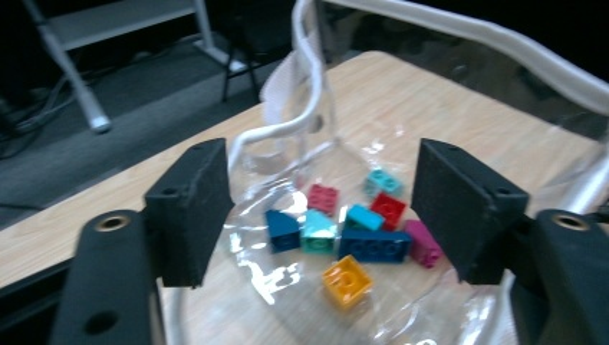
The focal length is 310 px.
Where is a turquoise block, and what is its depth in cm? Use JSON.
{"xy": [318, 233], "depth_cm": 28.4}
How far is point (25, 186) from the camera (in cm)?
123.6
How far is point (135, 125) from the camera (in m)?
1.496
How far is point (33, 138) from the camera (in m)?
1.437
